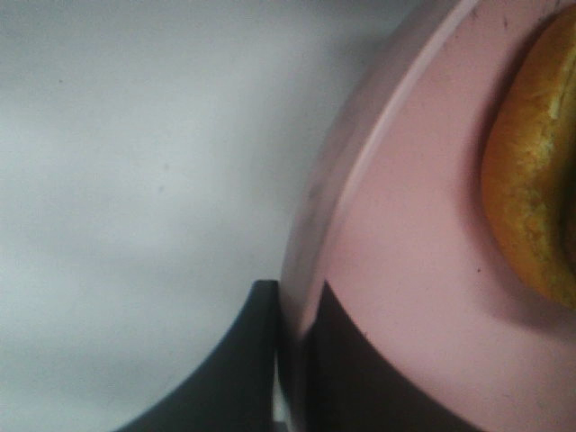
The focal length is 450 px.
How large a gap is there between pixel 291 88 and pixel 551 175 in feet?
0.428

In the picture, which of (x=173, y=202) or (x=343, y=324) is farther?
(x=173, y=202)

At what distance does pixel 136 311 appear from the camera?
0.212 metres

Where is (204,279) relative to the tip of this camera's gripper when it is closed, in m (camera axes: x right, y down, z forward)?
(-0.042, 0.009, 0.103)

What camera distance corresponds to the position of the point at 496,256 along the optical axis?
0.435 ft

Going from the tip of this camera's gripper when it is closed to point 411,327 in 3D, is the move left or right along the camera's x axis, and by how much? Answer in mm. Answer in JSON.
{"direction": "right", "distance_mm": 34}

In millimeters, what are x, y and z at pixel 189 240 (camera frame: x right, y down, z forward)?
(-47, 20, 214)

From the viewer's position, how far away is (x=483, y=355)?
13.8 centimetres

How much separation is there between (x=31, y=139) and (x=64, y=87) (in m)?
0.023

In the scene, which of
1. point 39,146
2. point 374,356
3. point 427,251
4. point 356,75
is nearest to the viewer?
point 374,356

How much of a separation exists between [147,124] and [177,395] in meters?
0.144

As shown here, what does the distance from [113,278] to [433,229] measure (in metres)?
0.146

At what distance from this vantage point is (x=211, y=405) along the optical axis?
0.065m

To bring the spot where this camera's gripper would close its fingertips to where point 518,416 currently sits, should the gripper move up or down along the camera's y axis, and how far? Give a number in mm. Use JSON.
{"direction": "down", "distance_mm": 39}

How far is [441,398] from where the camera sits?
0.135 metres

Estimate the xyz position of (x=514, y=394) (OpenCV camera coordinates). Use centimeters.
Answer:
(7.2, 6.3, 14.5)

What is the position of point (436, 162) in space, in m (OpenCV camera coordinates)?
(0.037, -0.009, 0.113)

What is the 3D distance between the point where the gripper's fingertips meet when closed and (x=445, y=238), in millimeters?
48

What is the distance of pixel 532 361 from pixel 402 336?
0.054 m

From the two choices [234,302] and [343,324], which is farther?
[234,302]

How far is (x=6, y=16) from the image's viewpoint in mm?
160

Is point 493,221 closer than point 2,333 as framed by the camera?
Yes

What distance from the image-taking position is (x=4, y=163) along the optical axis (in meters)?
0.172

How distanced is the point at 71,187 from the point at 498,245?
0.160 meters

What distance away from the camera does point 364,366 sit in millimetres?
77

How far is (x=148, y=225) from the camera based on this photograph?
0.203 metres

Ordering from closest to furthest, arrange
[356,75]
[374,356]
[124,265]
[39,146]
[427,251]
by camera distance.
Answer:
[374,356]
[427,251]
[39,146]
[124,265]
[356,75]
